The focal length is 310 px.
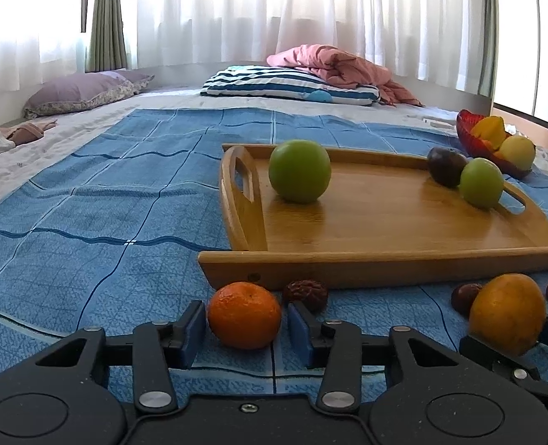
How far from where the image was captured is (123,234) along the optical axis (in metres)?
0.235

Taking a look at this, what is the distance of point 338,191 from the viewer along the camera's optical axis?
31.8cm

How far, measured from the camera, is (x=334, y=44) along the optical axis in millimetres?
1505

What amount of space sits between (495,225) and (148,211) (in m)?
0.363

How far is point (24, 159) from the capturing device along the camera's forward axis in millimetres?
421

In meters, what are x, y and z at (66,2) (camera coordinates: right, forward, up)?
(-1.003, 0.999, 1.133)

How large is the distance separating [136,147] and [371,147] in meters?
0.387

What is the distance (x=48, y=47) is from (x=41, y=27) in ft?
0.360

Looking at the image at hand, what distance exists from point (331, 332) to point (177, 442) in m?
0.066

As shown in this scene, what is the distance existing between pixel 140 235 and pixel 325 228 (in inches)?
5.87

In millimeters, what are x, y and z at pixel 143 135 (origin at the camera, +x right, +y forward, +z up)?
(-220, 485, 151)

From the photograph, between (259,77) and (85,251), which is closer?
(85,251)

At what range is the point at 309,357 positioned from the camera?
96 millimetres

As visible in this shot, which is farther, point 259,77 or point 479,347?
point 259,77

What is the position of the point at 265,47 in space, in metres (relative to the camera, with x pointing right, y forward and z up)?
(-0.028, 1.511, 0.955)

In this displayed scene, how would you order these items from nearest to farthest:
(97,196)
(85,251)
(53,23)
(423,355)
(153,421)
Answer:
1. (153,421)
2. (423,355)
3. (85,251)
4. (97,196)
5. (53,23)

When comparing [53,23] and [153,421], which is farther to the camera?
[53,23]

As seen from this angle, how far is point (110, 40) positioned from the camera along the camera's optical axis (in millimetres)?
1274

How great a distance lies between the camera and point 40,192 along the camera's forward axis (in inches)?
11.62

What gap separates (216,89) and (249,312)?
1.161 metres

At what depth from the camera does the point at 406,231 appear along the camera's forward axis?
258mm

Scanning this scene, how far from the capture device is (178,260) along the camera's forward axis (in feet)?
0.675

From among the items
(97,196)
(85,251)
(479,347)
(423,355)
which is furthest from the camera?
(97,196)
